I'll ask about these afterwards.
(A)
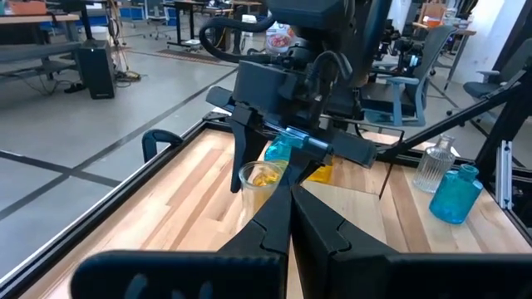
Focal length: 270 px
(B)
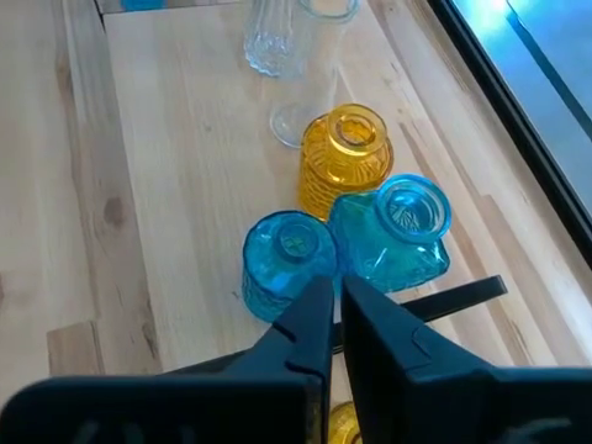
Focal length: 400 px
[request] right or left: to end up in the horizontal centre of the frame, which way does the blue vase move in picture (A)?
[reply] Left.
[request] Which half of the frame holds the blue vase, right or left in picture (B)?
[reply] Right.
